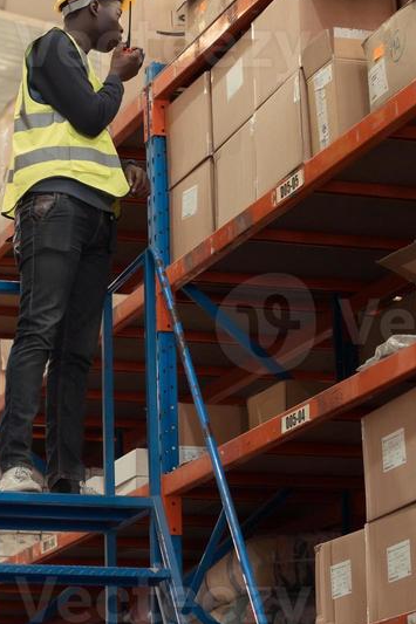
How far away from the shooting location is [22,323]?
6713 mm

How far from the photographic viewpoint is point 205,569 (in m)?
6.81

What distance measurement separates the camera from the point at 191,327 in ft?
25.8

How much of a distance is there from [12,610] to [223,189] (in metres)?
4.53

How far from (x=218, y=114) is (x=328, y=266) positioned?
2.95ft

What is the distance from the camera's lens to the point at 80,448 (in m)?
6.94

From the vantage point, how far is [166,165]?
7303mm

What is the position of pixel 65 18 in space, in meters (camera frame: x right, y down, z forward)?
(-0.61, -1.25, 7.15)

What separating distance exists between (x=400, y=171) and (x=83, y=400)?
5.54 ft

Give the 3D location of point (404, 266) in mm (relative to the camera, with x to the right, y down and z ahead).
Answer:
(680, -158, 5845)

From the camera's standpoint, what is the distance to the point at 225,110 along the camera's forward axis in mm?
6754

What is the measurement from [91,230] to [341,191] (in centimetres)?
115

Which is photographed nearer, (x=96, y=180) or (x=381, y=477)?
(x=381, y=477)

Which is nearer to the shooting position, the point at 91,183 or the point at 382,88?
the point at 382,88

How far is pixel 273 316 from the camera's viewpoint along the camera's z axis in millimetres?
7723

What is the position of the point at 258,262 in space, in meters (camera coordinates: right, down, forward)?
(0.21, -0.21, 7.09)

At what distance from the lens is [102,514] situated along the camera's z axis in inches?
267

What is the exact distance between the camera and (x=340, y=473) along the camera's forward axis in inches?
290

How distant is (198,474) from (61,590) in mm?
3741

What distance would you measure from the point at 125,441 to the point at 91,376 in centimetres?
122

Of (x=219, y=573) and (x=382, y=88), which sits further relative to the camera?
(x=219, y=573)
